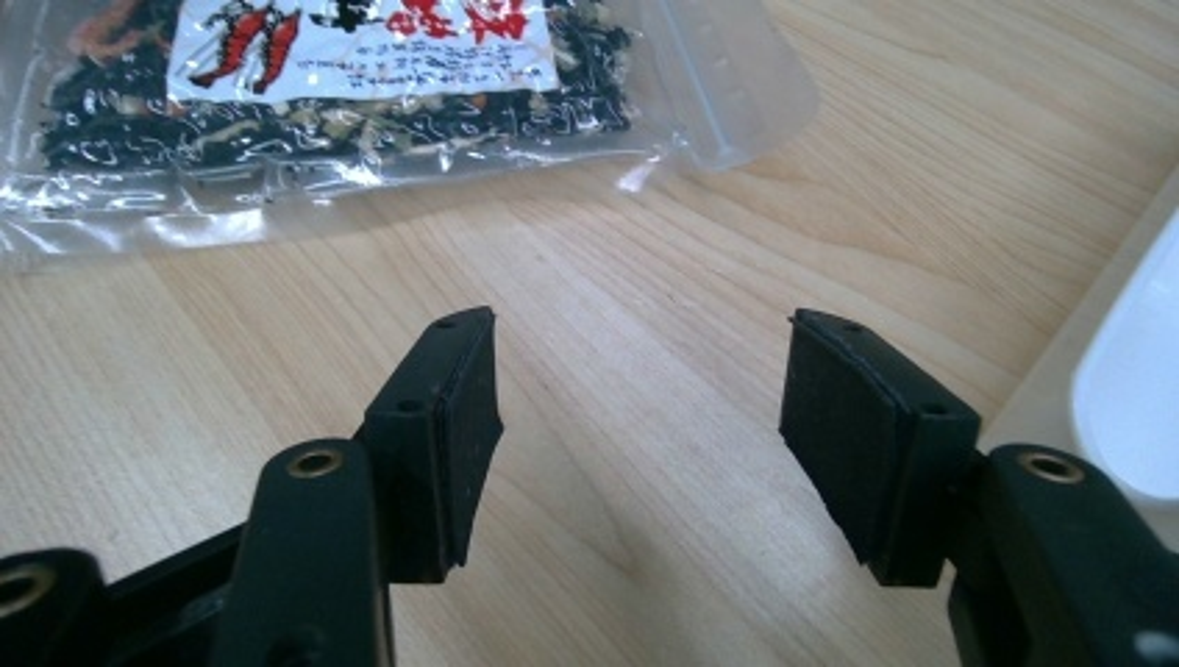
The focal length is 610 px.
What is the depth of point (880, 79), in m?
0.23
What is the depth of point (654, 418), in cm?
15.6
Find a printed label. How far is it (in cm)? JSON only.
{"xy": [271, 51], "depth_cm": 19.0}
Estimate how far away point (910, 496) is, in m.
0.07
